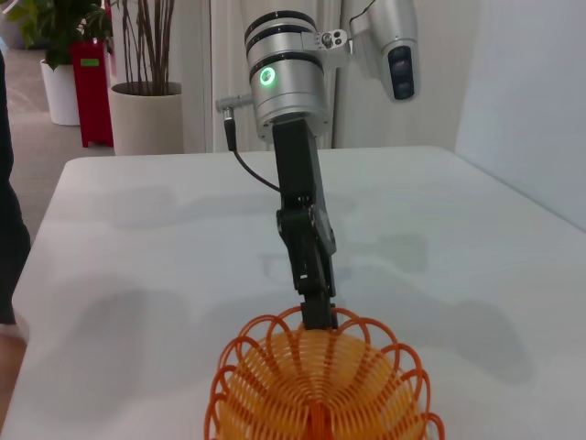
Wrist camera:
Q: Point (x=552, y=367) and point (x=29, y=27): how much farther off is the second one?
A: 2.53 m
